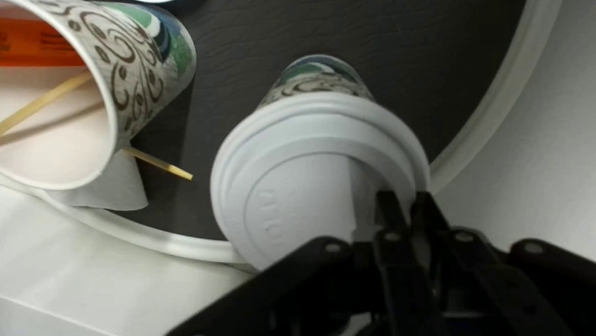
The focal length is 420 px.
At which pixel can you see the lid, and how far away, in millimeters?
(306, 181), 155 millimeters

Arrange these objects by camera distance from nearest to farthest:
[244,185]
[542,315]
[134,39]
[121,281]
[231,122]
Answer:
1. [542,315]
2. [244,185]
3. [134,39]
4. [231,122]
5. [121,281]

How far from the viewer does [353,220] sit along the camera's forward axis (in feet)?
0.528

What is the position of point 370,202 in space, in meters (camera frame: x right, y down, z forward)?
(0.028, 0.013, 0.158)

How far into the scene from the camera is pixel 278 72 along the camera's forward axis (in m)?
0.275

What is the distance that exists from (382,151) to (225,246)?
233 mm

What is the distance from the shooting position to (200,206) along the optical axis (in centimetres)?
34.1

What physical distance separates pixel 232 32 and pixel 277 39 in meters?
0.029

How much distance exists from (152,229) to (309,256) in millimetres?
281

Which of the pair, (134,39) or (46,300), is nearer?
(134,39)

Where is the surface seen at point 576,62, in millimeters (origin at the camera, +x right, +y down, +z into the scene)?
(166, -63, 241)

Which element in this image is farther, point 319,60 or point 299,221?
point 319,60

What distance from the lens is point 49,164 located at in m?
0.221

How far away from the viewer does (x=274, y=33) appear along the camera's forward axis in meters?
0.264

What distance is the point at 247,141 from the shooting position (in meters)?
0.153

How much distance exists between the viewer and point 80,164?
219 mm

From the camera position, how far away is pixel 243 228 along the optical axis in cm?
17.0

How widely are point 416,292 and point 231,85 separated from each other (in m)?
0.223
